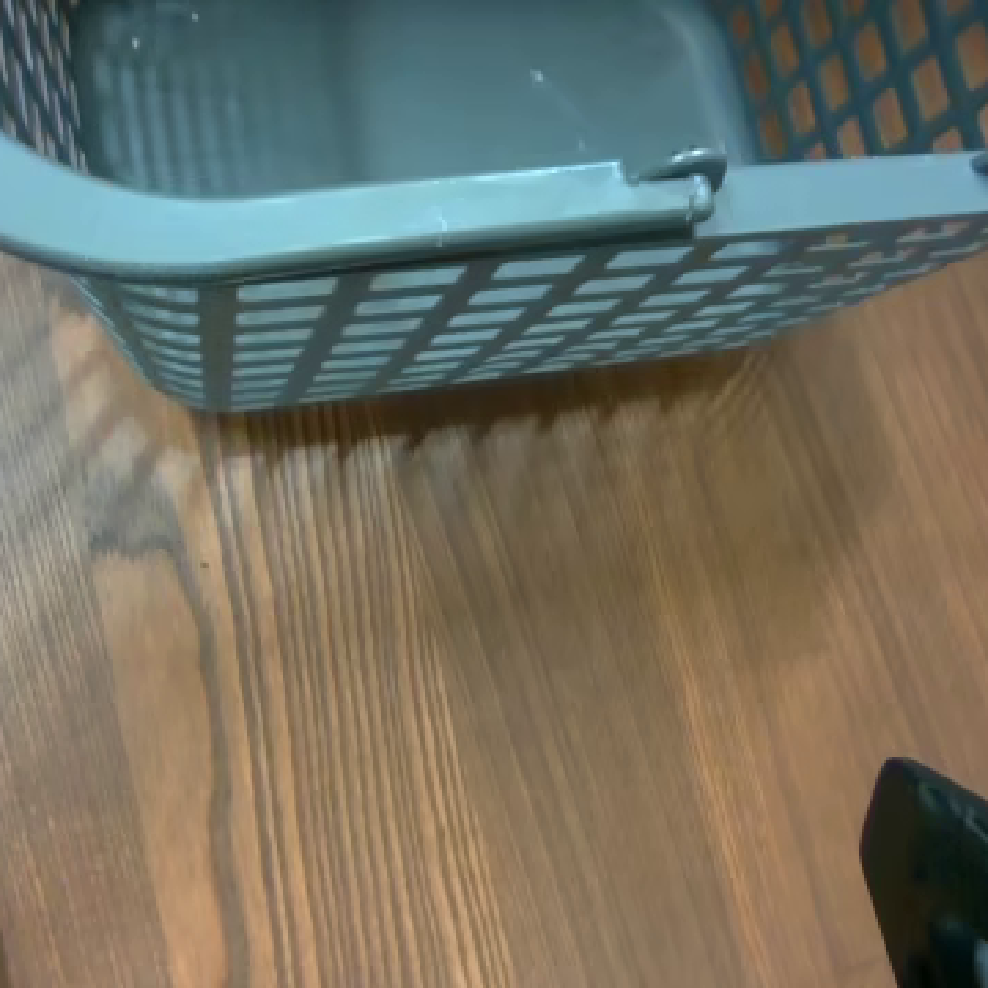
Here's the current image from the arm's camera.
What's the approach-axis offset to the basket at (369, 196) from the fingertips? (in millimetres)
110 millimetres

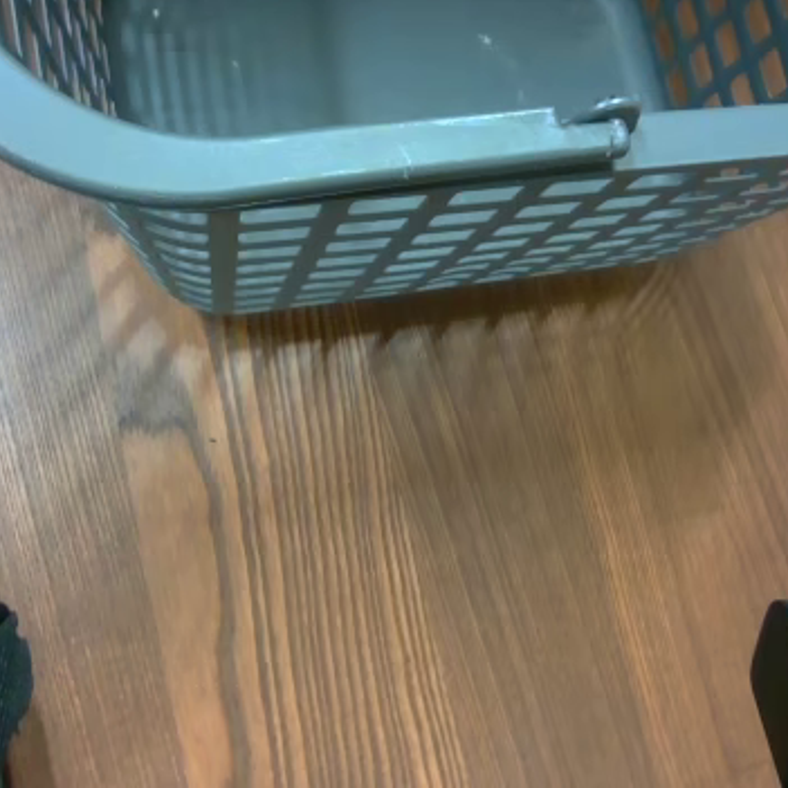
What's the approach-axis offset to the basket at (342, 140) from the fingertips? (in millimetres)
109 millimetres

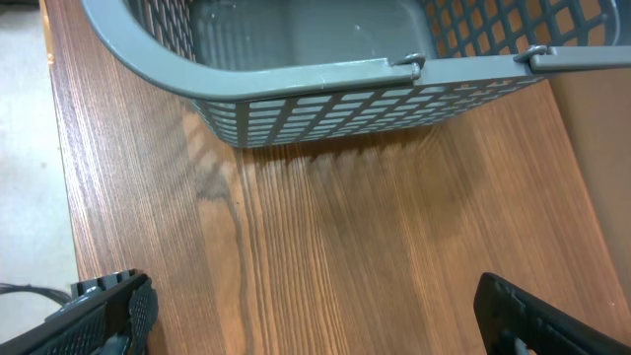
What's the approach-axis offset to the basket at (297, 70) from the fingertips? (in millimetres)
110 millimetres

